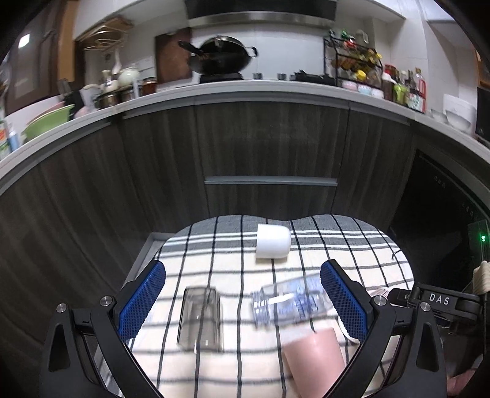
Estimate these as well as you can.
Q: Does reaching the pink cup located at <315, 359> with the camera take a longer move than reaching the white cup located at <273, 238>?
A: no
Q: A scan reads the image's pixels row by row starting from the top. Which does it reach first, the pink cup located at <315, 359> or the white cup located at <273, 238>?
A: the white cup
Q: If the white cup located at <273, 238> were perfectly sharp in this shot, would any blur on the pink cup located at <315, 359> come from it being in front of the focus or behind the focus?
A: in front of the focus
